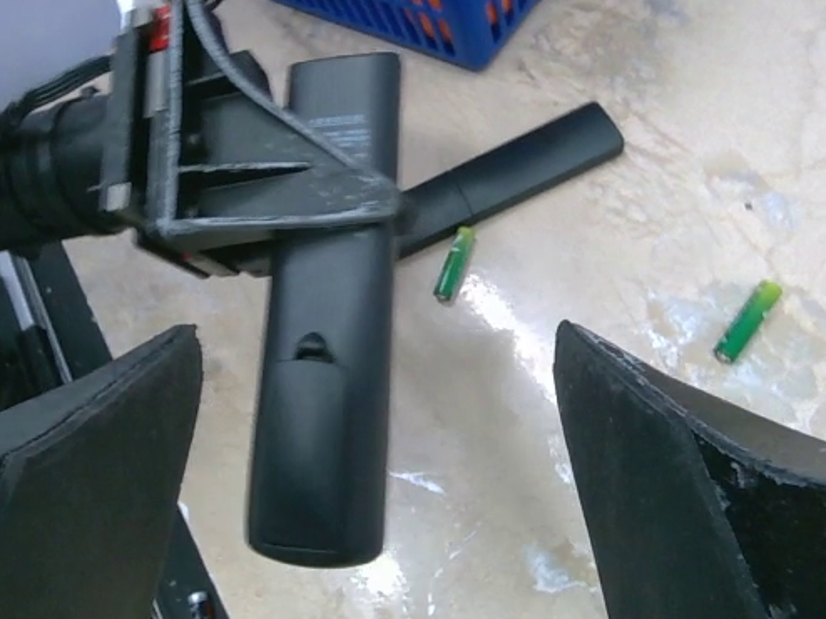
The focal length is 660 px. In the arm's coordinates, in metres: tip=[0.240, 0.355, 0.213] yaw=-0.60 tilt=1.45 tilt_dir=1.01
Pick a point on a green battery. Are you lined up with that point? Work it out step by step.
Green battery: pixel (761, 300)
Where the gripper would land if lowered straight down: (516, 508)
Error right in the image ≈ 0.125 m
Error up in the image ≈ 0.081 m
Image right, in the arm's axes = (cos(yaw), sin(yaw)) = (cos(-0.60), sin(-0.60)) = (0.825, -0.565)
Image up, in the arm's axes = (-sin(yaw), cos(yaw)) = (0.565, 0.825)
Move = error right · image right + error up · image up = 0.125 · (0.825, -0.565) + 0.081 · (0.565, 0.825) = (0.149, -0.004) m
Goal = tip + move = (0.240, 0.355) + (0.149, -0.004) = (0.389, 0.351) m
Distance to move = √(0.149² + (-0.004)²) = 0.149 m
Lined up (within 0.02 m)? 0.149 ≥ 0.02, so no
